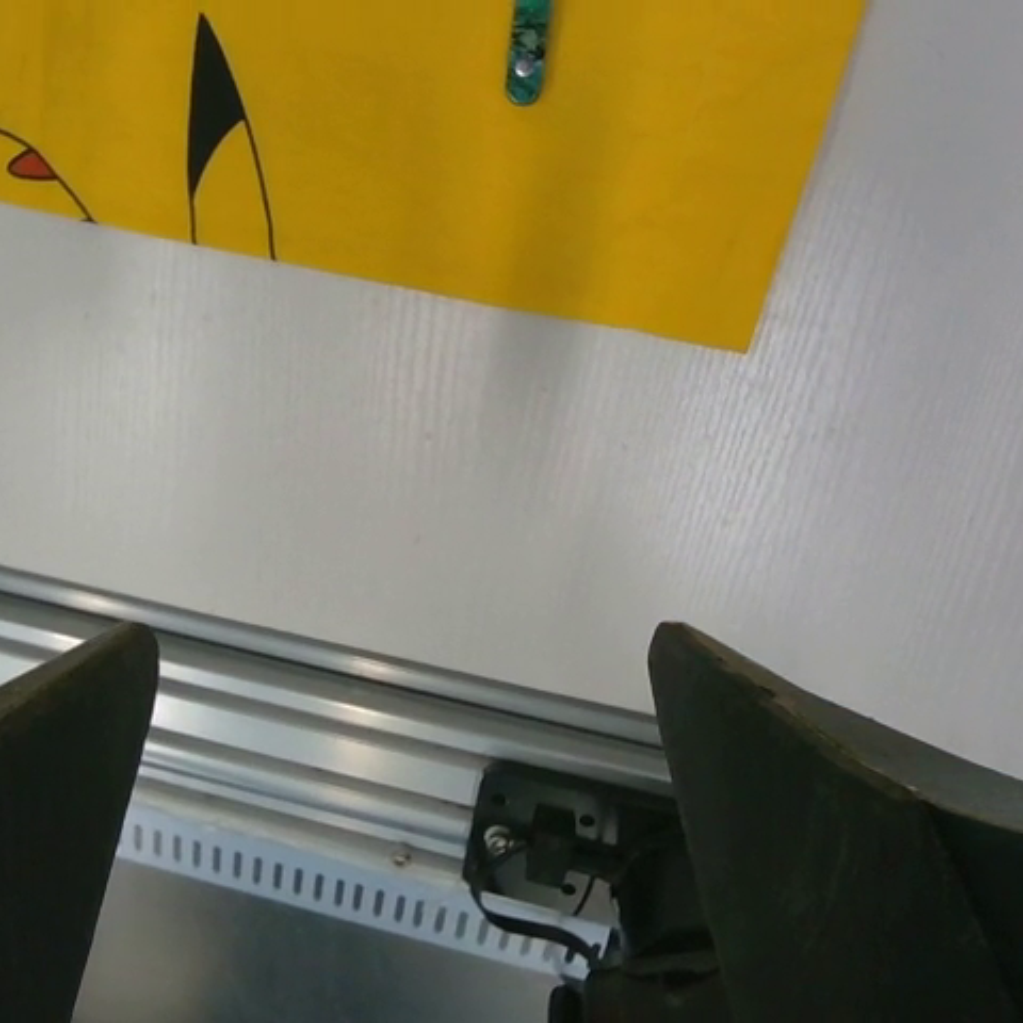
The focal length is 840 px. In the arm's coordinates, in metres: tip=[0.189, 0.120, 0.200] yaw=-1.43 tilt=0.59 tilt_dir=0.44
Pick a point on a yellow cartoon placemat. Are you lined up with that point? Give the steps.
Yellow cartoon placemat: pixel (344, 137)
Spot straight below the gripper: (501, 423)
Offset right in the image ≈ -0.061 m
Offset up in the image ≈ 0.104 m
Image right, in the arm's axes = (cos(yaw), sin(yaw)) = (cos(-1.43), sin(-1.43)) = (0.140, -0.990)
Image up, in the arm's axes = (-sin(yaw), cos(yaw)) = (0.990, 0.140)
Move = offset right × image right + offset up × image up = -0.061 × (0.140, -0.990) + 0.104 × (0.990, 0.140) = (0.094, 0.075) m
New position = tip + move = (0.189, 0.120) + (0.094, 0.075) = (0.283, 0.195) m
Distance to move = √(0.094² + 0.075²) = 0.120 m
Lined up (within 0.02 m)? 0.120 ≥ 0.02, so no
